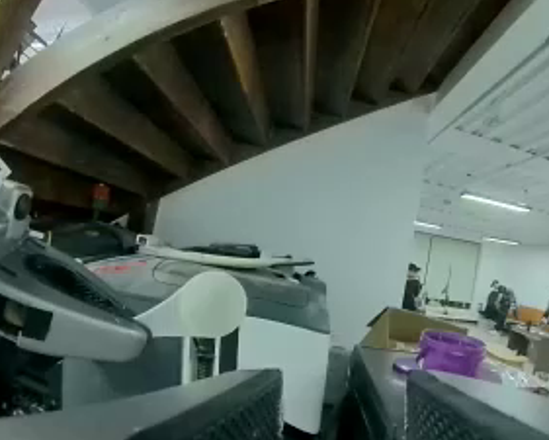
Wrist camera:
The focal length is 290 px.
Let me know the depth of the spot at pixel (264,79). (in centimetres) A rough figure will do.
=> 141 centimetres
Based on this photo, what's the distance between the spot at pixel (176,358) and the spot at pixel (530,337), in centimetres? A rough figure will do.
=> 481 centimetres
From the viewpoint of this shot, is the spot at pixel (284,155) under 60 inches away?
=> No
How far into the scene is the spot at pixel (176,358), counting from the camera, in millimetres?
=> 596 millimetres
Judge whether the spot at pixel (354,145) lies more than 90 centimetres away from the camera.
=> Yes
